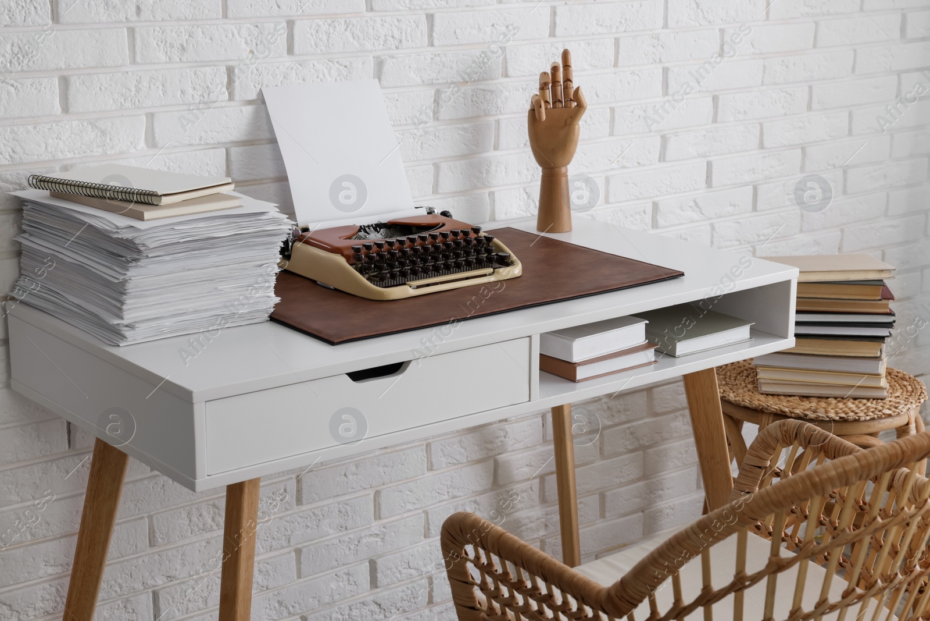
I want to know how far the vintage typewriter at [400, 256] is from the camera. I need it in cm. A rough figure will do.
Around 200 cm.
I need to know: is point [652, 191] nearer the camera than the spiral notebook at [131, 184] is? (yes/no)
no
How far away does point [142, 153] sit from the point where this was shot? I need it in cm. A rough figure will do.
211 cm from the camera.
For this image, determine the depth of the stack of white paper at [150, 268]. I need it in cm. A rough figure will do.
182 cm.
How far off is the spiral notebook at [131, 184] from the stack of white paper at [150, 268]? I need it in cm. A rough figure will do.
~13 cm
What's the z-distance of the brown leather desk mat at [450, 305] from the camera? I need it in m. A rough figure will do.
1.94 m from the camera.
